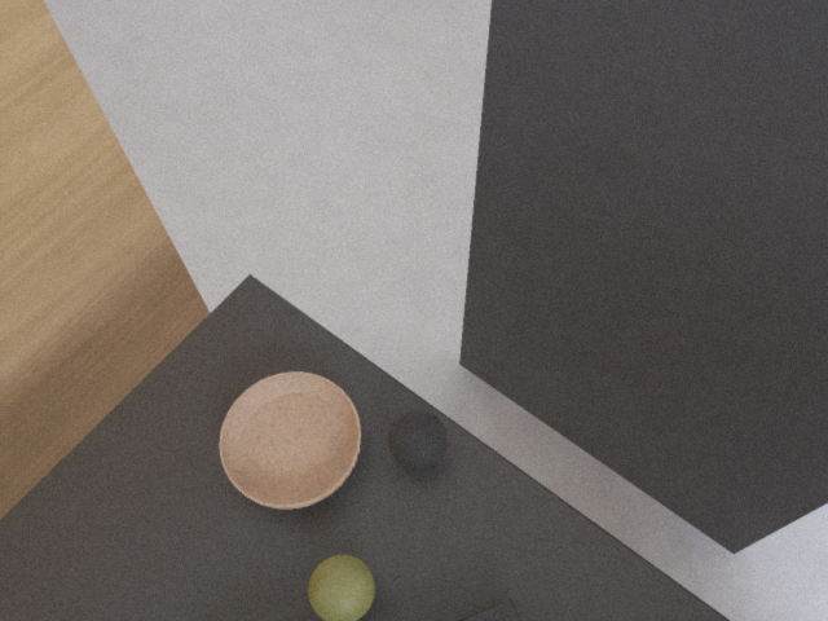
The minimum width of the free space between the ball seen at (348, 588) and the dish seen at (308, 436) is 36 millimetres.
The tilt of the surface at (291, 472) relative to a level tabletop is 0 degrees.
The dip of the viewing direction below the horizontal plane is 62 degrees.
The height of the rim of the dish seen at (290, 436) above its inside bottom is 17 millimetres.
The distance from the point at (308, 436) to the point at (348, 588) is 114 millimetres.
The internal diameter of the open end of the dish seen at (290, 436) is 90 millimetres.
